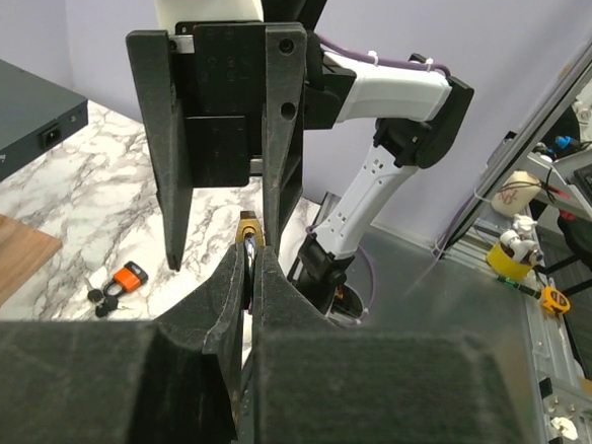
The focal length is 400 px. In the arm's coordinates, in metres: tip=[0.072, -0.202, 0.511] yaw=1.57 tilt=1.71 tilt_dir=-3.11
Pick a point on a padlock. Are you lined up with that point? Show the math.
Padlock: at (247, 230)
Where the gripper would land if lowered vertically: below the image
Error right in the image ≈ -0.001 m
Error up in the image ≈ 0.019 m
Image right, in the arm's axes = (cos(yaw), sin(yaw)) = (cos(1.57), sin(1.57)) = (0.001, 1.000)
Image up, in the arm's axes = (-sin(yaw), cos(yaw)) = (-1.000, 0.001)
Move = error right · image right + error up · image up = -0.001 · (0.001, 1.000) + 0.019 · (-1.000, 0.001) = (-0.019, -0.001) m
Goal = tip + move = (0.072, -0.202) + (-0.019, -0.001) = (0.053, -0.203) m
Distance to move = √((-0.019)² + (-0.001)²) = 0.019 m
Lined up (within 0.02 m)? 0.019 < 0.02, so yes
